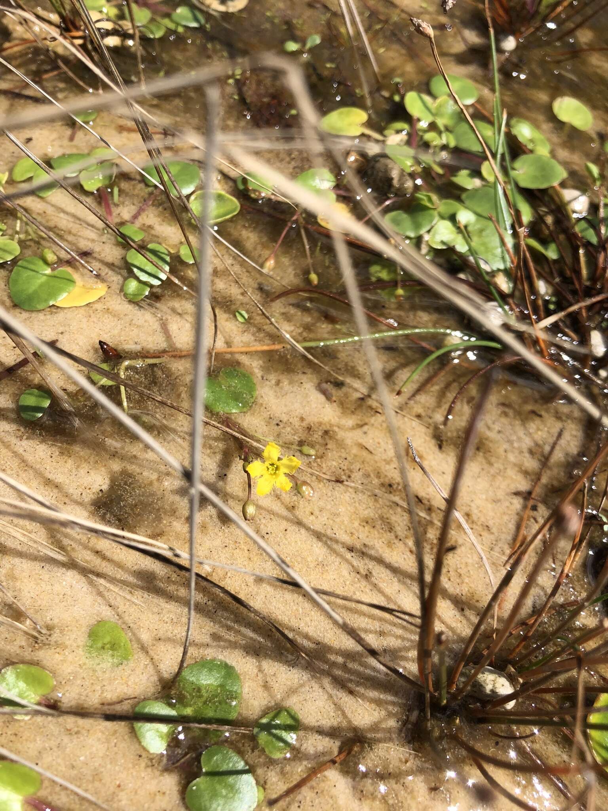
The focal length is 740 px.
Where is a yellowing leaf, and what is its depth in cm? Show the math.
Pixel: (82, 295)
Edges: (55, 304), (107, 287)
Size in pixels = √((107 − 55)² + (304 − 287)²) = 55 px
Actual size ≈ 1.4 cm
Distance from the camera = focal length × actual size / size in pixels = 740 × 1.4 / 55 = 18.8 cm
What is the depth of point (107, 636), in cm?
14.6
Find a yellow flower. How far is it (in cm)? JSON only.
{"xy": [272, 469], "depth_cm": 16.0}
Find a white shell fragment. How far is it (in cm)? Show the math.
Pixel: (489, 685)
Edges: (461, 673), (514, 701)
Size in pixels = √((514 − 461)² + (701 − 673)²) = 60 px
Actual size ≈ 1.2 cm
Distance from the camera = focal length × actual size / size in pixels = 740 × 1.2 / 60 = 14.8 cm
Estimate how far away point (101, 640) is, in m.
0.145
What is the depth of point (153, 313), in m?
0.191
